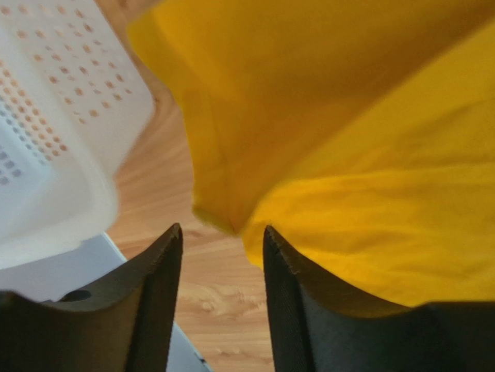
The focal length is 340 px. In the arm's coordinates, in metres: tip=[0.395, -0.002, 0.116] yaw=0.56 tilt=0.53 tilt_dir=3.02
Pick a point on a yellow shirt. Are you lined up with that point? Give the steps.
Yellow shirt: pixel (364, 105)
Where the gripper would land: (280, 153)
Error right in the picture: about 0.044 m
Error up in the picture: about 0.036 m
Picture right, in the arm's axes = (cos(yaw), sin(yaw)) = (cos(0.56), sin(0.56)) = (0.847, 0.531)
Picture up, in the arm's axes = (-sin(yaw), cos(yaw)) = (-0.531, 0.847)
Move = error right * picture right + error up * picture up = 0.044 * (0.847, 0.531) + 0.036 * (-0.531, 0.847) = (0.018, 0.054) m
Goal = tip + move = (0.395, -0.002) + (0.018, 0.054) = (0.413, 0.052) m
Distance to move = sqrt(0.018^2 + 0.054^2) = 0.057 m
Lined up (within 0.02 m)? 0.057 >= 0.02, so no
